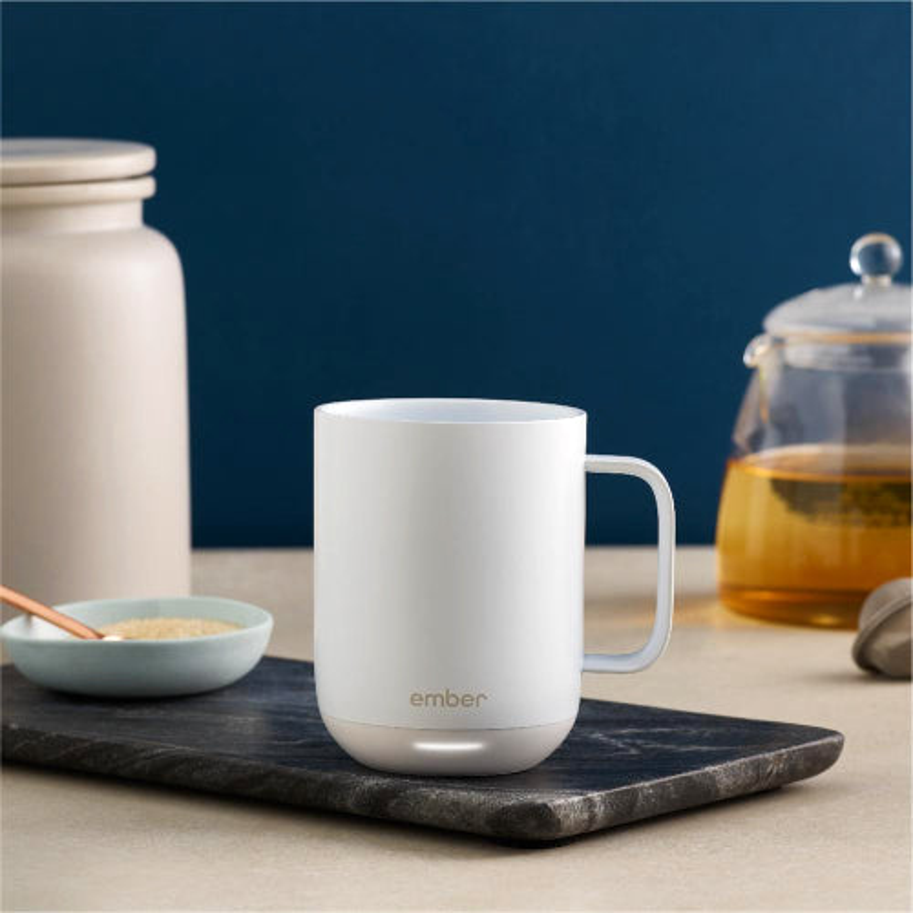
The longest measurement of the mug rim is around 83 millimetres.
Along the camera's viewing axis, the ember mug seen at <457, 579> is 899 millimetres out.
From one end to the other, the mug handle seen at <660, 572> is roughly 64 millimetres.
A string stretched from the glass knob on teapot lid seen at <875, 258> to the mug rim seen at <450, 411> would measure 367 millimetres.
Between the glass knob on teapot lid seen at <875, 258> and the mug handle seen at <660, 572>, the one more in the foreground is the mug handle.
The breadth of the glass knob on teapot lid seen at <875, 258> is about 22 millimetres.
